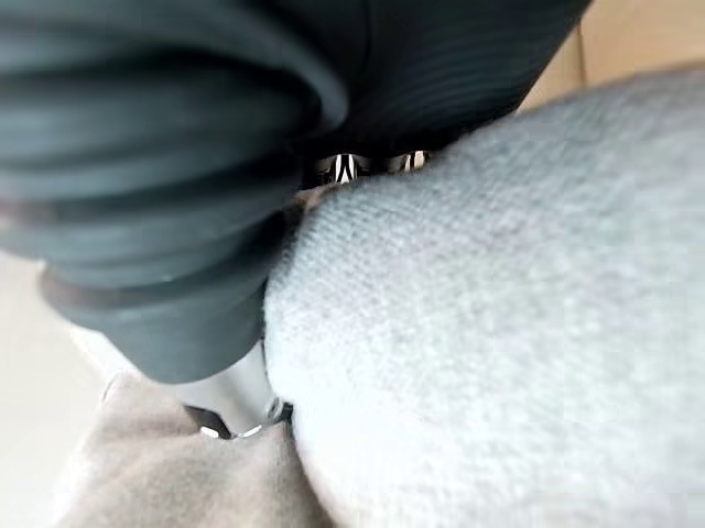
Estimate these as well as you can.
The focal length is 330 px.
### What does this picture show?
A blurry close-up shows a dark, ribbed object and a large light grey, fabric-like shape pressed close together, with beige material below and a pale background.

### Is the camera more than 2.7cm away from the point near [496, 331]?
Yes.

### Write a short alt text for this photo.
Close-up of a dark ribbed object beside a light grey textured surface.

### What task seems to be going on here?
Unclear, possibly handling soft fabric items

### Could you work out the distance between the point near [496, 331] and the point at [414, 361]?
Approximately 1.4cm.

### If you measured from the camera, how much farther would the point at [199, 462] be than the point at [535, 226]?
Approximately 2.4cm.

